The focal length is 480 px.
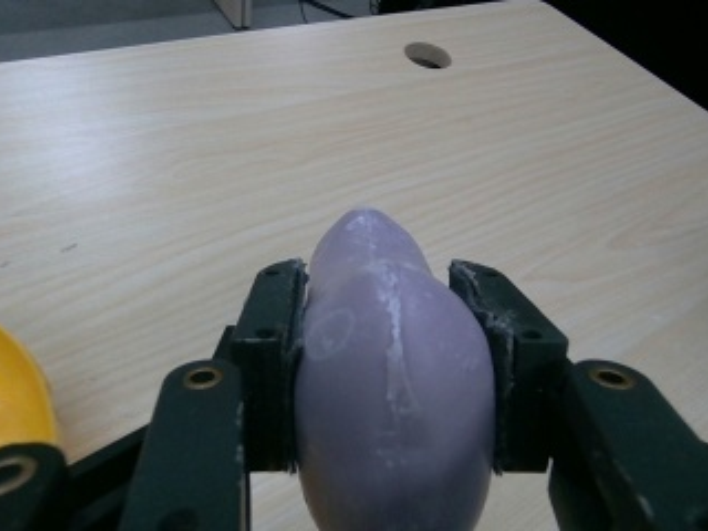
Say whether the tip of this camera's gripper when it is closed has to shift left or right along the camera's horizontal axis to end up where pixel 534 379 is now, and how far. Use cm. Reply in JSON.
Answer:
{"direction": "right", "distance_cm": 2.3}

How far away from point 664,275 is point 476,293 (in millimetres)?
350

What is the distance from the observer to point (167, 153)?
34.3cm

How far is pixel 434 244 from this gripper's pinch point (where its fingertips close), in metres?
0.233

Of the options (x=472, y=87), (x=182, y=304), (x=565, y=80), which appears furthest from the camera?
(x=565, y=80)

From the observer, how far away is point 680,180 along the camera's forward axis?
45.9cm

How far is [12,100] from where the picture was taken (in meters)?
0.346

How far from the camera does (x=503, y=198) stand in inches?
15.30

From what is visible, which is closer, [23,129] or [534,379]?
[534,379]

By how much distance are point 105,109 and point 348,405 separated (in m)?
0.373

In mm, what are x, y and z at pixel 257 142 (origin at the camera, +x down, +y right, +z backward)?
(-95, -75, -370)

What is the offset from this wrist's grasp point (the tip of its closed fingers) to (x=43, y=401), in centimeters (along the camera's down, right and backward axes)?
(4.9, -13.4, -7.9)

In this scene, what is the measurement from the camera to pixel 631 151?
474 mm

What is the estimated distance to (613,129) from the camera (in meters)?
0.492

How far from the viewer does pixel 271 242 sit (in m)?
0.312

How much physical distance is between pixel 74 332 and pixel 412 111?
1.076 feet

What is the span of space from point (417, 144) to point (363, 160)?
0.056 metres

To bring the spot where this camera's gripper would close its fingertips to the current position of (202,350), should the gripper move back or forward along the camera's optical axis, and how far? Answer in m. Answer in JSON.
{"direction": "forward", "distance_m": 0.142}

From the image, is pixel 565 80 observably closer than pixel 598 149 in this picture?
No

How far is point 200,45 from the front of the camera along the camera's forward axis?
1.435 ft

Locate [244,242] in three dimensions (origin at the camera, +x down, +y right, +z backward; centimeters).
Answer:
(-1.5, -7.1, -30.8)

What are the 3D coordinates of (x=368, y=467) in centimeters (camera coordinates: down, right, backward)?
(2.9, 0.2, -6.8)

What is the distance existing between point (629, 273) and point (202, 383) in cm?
37.3

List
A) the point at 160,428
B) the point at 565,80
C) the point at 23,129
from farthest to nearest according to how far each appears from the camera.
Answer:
the point at 565,80, the point at 23,129, the point at 160,428

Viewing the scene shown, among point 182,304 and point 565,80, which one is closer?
point 182,304

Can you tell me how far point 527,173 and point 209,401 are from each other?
0.400 meters

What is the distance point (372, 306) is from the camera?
0.075 metres
